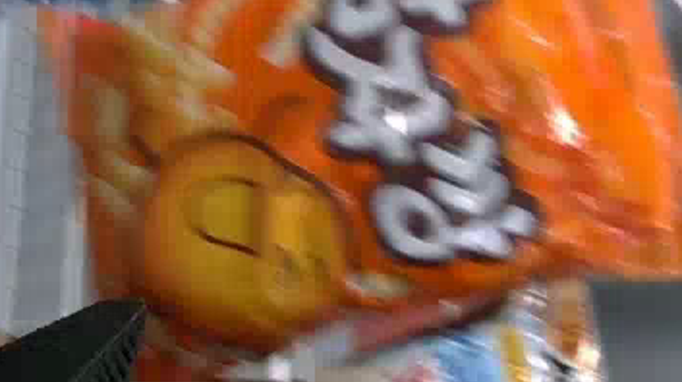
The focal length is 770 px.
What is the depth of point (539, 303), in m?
0.25
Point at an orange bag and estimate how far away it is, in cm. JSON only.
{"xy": [424, 112], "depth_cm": 25.2}
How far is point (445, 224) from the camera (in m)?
0.25
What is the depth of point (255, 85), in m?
0.26
